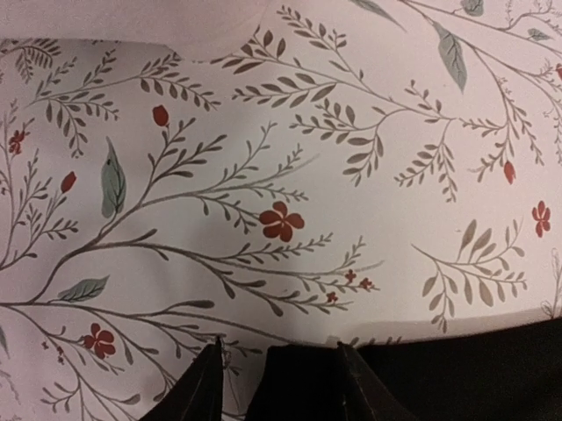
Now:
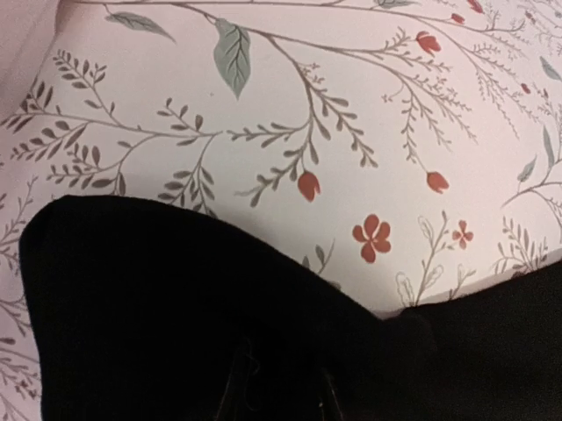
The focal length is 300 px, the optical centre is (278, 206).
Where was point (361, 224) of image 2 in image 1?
[536, 206]
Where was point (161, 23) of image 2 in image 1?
[388, 11]
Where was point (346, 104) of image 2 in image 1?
[525, 114]
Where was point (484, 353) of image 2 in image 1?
out of view
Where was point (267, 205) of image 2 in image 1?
[487, 182]
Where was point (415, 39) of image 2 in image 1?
[555, 70]
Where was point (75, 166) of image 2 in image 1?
[326, 120]
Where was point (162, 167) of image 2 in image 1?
[414, 138]
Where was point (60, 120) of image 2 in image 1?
[301, 73]
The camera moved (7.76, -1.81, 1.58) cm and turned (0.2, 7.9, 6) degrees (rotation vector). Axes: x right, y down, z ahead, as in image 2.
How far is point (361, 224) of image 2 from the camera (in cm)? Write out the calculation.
Same point in image 1: (536, 206)
Lens distortion: too large to triangulate
Depth by eye ≈ 10.8 cm
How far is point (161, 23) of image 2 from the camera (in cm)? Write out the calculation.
Same point in image 1: (388, 11)
Lens distortion: too large to triangulate
Depth by eye ≈ 10.7 cm
